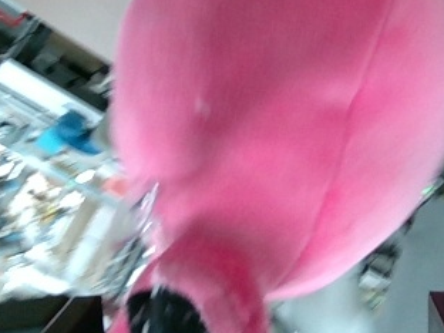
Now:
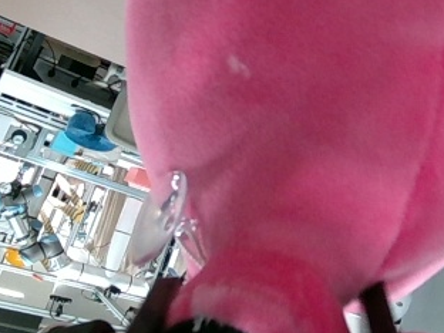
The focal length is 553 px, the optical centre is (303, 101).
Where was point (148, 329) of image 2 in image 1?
on the gripper
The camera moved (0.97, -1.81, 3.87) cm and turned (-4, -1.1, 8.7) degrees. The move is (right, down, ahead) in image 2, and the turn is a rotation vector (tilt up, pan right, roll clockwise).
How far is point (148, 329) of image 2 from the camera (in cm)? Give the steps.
Same point in image 1: it moves with the camera, so can't triangulate
Estimated depth ≈ 12.9 cm
